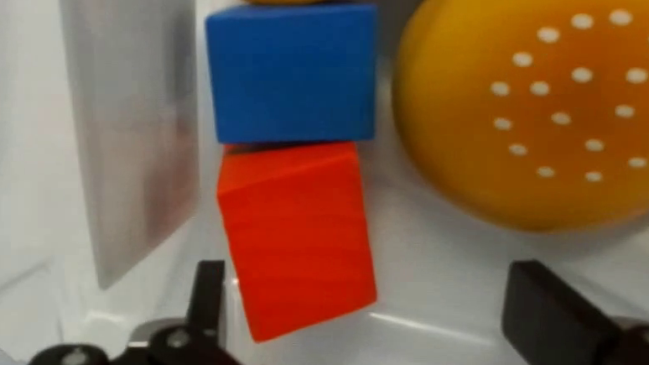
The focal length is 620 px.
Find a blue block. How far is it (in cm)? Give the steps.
Pixel: (293, 74)
Edges: (209, 76), (376, 71)
Size in pixels = √((376 − 209)² + (76 − 71)²) = 167 px
Actual size ≈ 3.7 cm
Depth = focal length × actual size ÷ size in pixels = 620 × 3.7 ÷ 167 = 13.7 cm
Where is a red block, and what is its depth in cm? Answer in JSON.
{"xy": [300, 241], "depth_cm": 13.9}
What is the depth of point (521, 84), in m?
0.124
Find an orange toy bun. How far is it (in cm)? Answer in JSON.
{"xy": [579, 74], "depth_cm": 12.0}
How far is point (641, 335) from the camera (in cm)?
11.8
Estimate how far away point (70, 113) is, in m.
0.209
